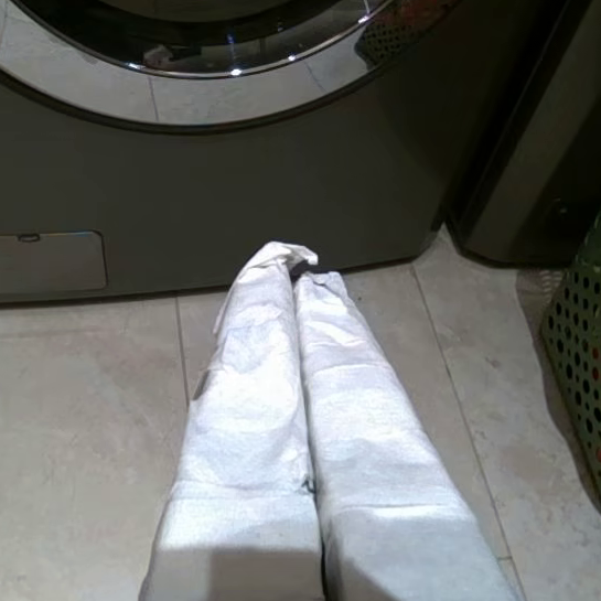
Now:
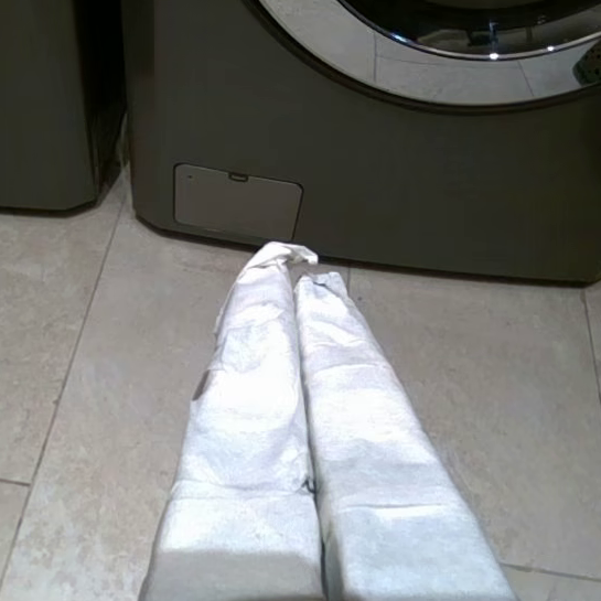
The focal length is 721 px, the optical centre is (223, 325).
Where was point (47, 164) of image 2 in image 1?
out of view
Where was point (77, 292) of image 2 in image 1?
out of view
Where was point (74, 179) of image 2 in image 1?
out of view
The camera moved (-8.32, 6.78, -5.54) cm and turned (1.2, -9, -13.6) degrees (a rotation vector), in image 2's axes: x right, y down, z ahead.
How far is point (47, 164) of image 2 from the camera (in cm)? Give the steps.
In image 1: out of view, so can't triangulate
Estimated depth ≈ 93.8 cm
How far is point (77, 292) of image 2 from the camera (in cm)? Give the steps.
In image 1: out of view, so can't triangulate
Estimated depth ≈ 96.5 cm
